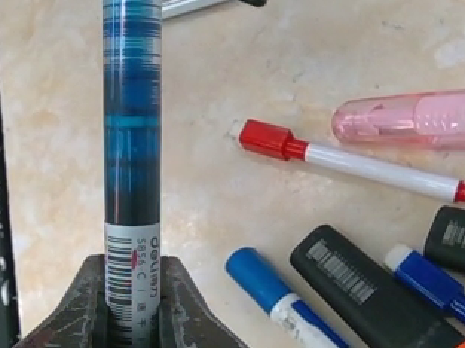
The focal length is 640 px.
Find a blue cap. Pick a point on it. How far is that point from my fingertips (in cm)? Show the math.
Where the fingertips would meet: pixel (140, 272), depth ~ 14.9 cm
Blue cap: pixel (251, 271), depth ~ 27.8 cm
Ahead = object depth - fingertip depth = 27.8 - 14.9 = 12.9 cm
Right of the fingertips ~ 4.4 cm
Down from the fingertips ~ 1.8 cm
Distance = sqrt(ahead**2 + right**2 + down**2) = sqrt(12.9**2 + 4.4**2 + 1.8**2) = 13.7 cm
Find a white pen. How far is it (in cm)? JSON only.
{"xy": [269, 140], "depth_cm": 30.2}
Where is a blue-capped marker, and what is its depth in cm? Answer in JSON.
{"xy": [418, 274], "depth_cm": 24.8}
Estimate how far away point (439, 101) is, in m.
0.273
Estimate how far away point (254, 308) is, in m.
0.284
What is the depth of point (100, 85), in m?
0.384
